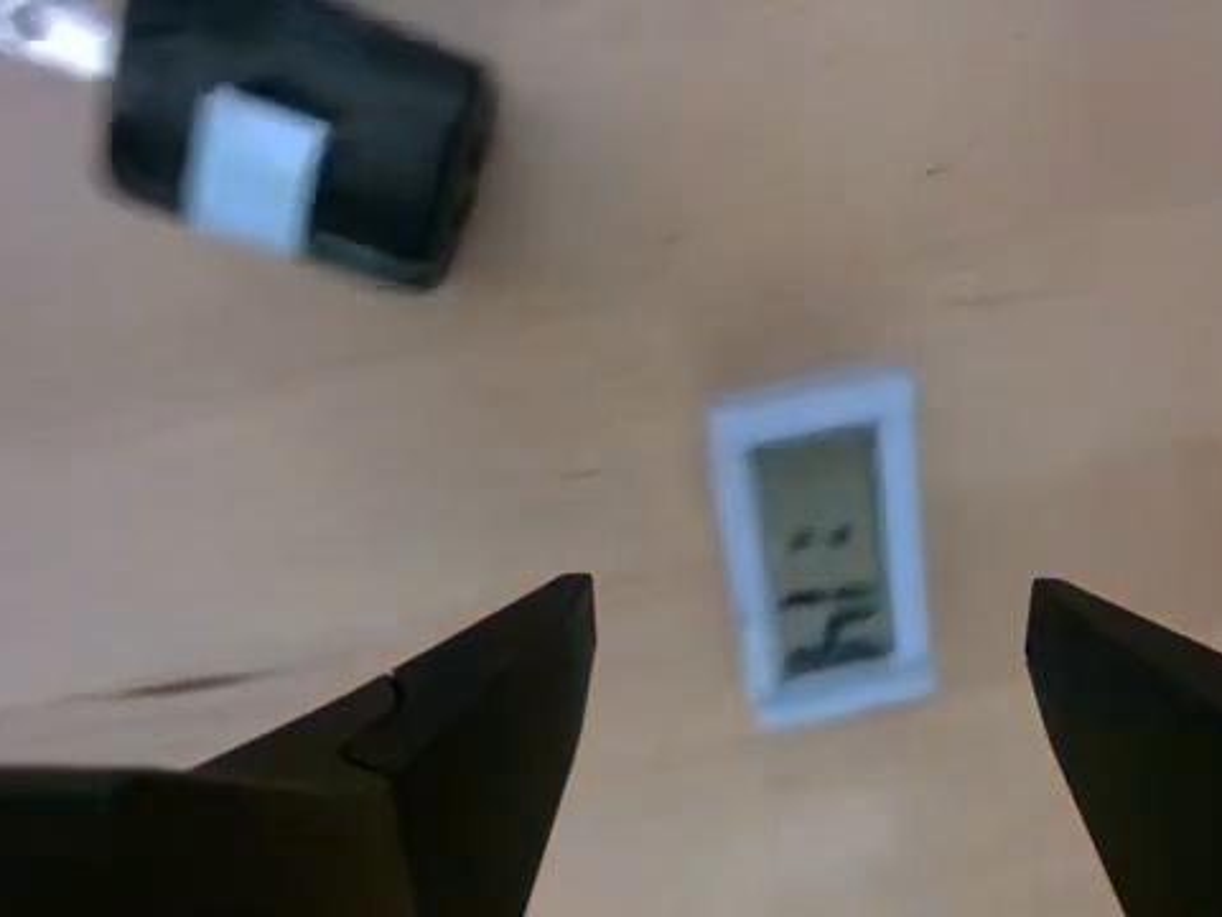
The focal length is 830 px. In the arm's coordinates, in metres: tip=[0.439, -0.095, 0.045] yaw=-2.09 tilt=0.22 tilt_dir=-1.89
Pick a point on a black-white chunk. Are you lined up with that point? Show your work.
Black-white chunk: at (294, 138)
Where the gripper would land: (728, 491)
Offset right in the picture ≈ -0.059 m
Offset up in the picture ≈ 0.059 m
Picture right, in the arm's axes = (cos(yaw), sin(yaw)) = (cos(-2.09), sin(-2.09)) = (-0.496, -0.868)
Picture up, in the arm's axes = (-sin(yaw), cos(yaw)) = (0.868, -0.496)
Move = offset right · picture right + offset up · picture up = -0.059 · (-0.496, -0.868) + 0.059 · (0.868, -0.496) = (0.080, 0.022) m
New position = tip + move = (0.439, -0.095) + (0.080, 0.022) = (0.519, -0.073) m
Length of the move = √(0.080² + 0.022²) = 0.083 m
Lined up (within 0.02 m)? 0.083 ≥ 0.02, so no
